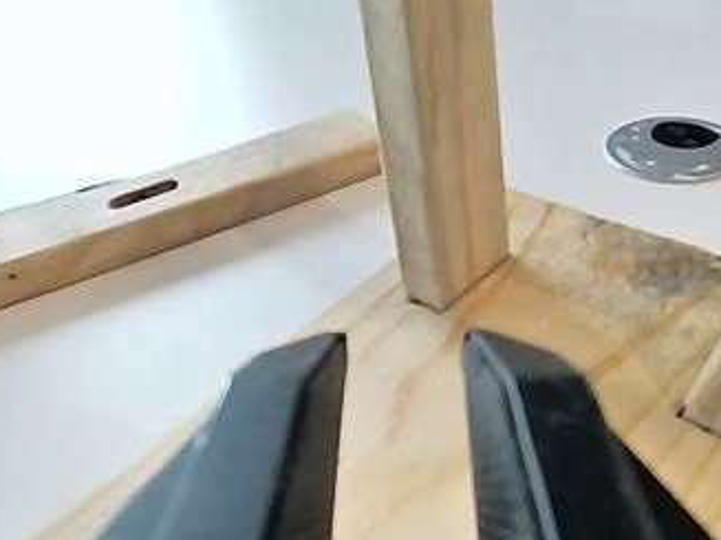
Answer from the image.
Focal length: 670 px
Of point (603, 208) and point (541, 378), the lower depth value goes to point (541, 378).
The distance separating point (195, 270) and point (706, 534) is roughly 24.2 centimetres.
The 3D distance between point (406, 470) and point (541, 378) comes to 8.4 centimetres.
Between point (14, 448) and point (406, 470), the one closer to the camera is point (406, 470).
The camera sees point (706, 534) at a depth of 6.0 centimetres.
The distance from the camera to point (307, 311) comes out to 24.7 centimetres.
